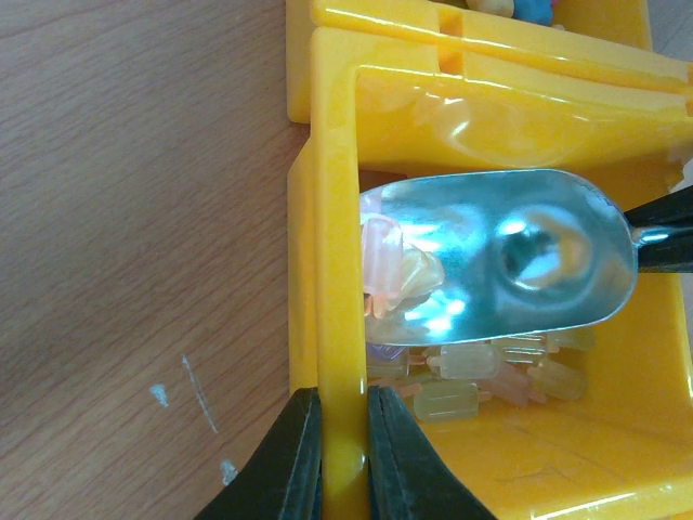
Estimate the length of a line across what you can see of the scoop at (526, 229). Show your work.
Actual size ≈ 5.8 cm
Opposite edges: (523, 170), (533, 332)
Apparent size = √((533 − 523)² + (332 − 170)²) = 162 px
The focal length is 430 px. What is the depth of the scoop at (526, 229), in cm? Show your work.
Distance from the camera = focal length × actual size / apparent size = 430 × 5.8 / 162 = 15.4 cm
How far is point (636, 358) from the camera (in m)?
0.179
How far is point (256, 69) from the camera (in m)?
0.169
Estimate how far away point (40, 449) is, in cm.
13.2
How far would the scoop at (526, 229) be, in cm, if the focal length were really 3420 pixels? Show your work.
Distance from the camera = focal length × actual size / apparent size = 3420 × 5.8 / 162 = 122.4 cm
